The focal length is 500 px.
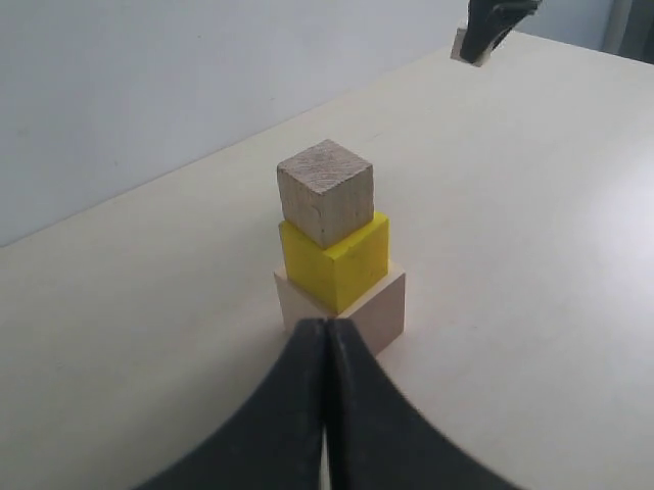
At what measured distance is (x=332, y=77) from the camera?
825 millimetres

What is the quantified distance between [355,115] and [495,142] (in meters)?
0.218

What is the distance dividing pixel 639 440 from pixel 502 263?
196 millimetres

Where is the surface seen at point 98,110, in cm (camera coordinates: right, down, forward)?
(-27.2, -13.4, 61.0)

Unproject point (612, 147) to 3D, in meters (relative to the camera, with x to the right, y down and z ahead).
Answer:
(0.376, -0.098, 0.664)

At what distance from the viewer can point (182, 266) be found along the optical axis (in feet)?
1.834

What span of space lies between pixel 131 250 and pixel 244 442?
56.2cm

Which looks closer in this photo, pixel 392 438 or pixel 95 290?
pixel 392 438

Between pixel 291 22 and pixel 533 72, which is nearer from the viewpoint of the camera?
pixel 291 22

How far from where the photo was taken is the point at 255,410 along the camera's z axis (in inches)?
3.05

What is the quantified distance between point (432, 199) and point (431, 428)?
55.5cm

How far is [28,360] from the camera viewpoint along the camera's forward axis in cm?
47.8

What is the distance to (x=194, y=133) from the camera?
70.9cm

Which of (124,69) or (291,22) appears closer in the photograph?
(124,69)

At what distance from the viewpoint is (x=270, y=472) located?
6.1 centimetres

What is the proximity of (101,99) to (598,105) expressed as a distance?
687 mm

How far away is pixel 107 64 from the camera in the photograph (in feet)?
1.946

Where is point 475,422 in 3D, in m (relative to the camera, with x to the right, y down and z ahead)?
(0.117, 0.155, 0.394)

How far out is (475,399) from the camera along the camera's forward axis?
0.408m

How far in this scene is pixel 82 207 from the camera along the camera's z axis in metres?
0.654

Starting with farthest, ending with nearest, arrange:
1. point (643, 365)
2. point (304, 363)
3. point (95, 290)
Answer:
point (95, 290), point (643, 365), point (304, 363)

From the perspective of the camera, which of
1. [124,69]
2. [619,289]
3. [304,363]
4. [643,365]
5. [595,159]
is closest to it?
[304,363]

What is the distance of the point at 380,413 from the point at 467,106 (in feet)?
2.528
